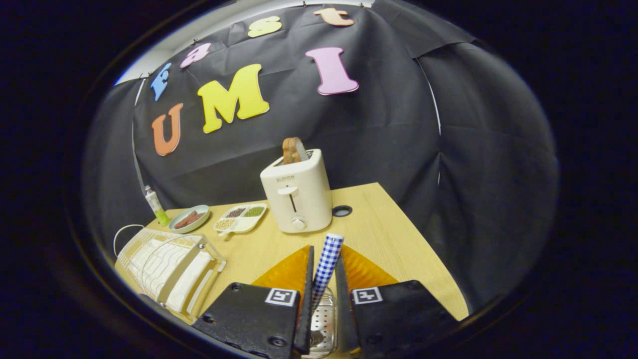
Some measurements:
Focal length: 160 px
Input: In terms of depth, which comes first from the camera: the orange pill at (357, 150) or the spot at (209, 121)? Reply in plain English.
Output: I can't answer that: there isn't an orange pill in the photo.
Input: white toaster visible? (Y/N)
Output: Y.
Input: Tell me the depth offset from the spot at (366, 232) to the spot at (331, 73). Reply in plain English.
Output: By about 8.1 inches.
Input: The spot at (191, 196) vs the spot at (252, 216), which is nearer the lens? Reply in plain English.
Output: The spot at (252, 216), I think.
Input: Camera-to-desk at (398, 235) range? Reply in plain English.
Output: Maybe 10.7 inches.
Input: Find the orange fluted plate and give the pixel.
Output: This photo doesn't show any orange fluted plate.
